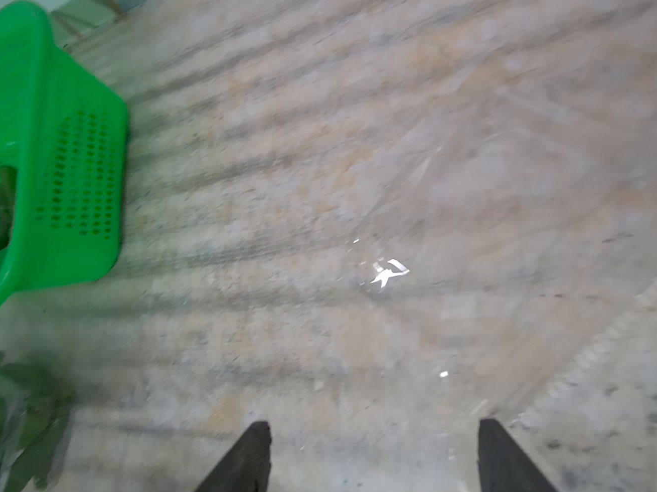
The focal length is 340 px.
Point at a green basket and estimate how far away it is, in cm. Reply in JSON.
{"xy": [0, 100], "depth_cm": 40.4}
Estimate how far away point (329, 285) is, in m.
0.26
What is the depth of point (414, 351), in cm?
23.1
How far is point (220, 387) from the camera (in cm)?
28.8
